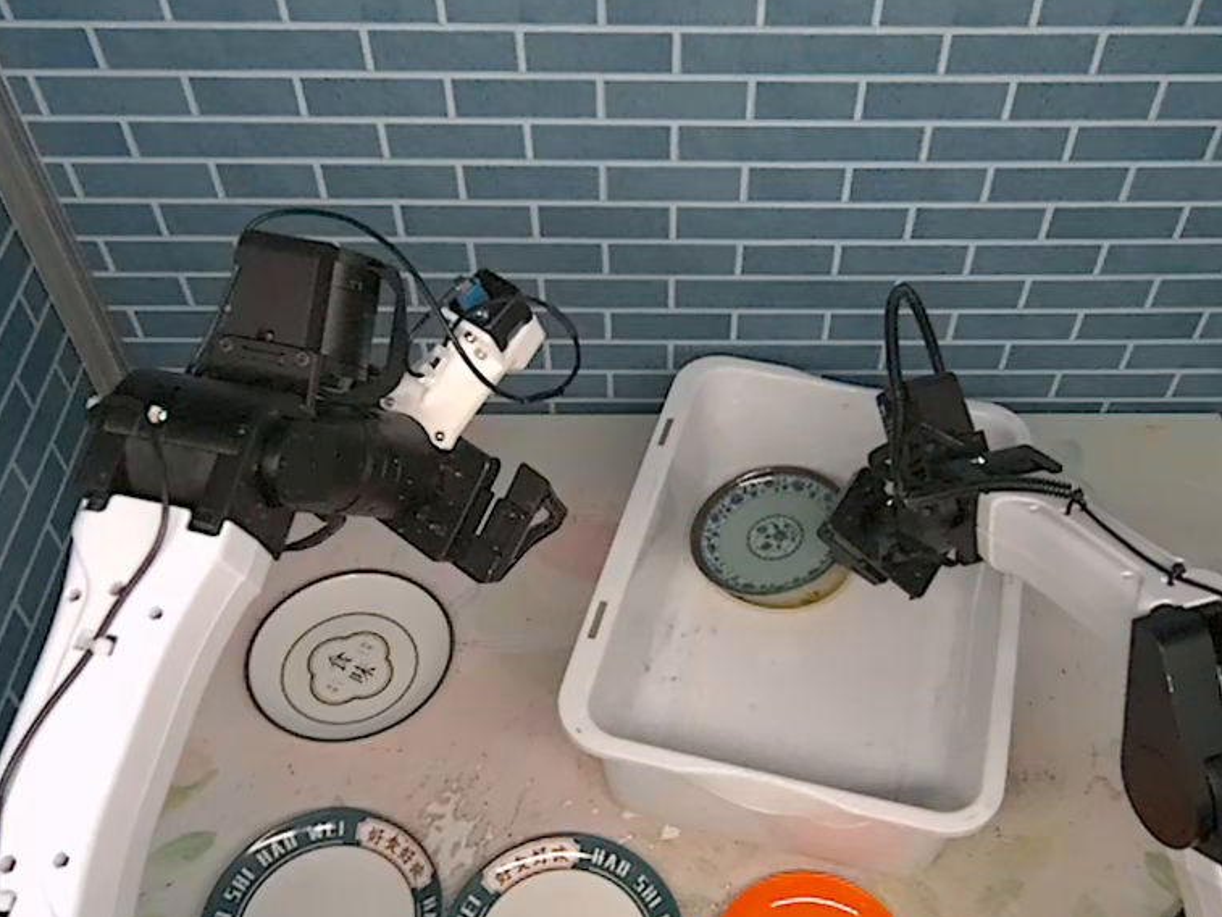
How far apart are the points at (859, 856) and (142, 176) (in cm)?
84.3
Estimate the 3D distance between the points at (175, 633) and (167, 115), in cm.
71.5
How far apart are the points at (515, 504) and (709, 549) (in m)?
0.481
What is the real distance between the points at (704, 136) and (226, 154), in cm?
41.6
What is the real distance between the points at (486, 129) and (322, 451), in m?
0.576
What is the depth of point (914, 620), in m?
1.058
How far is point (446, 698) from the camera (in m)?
1.024
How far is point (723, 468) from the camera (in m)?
1.148
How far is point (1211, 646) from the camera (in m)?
0.642
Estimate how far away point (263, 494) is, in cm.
48.5
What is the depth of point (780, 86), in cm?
98.5
